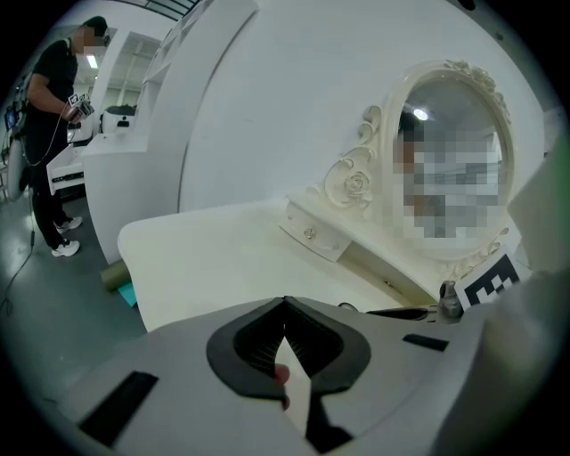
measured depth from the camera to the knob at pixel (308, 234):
29.4cm
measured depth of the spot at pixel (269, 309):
8.4cm
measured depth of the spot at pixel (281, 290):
18.7cm
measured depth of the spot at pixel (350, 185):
32.5cm
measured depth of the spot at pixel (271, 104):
39.3cm
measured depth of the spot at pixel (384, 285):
32.0cm
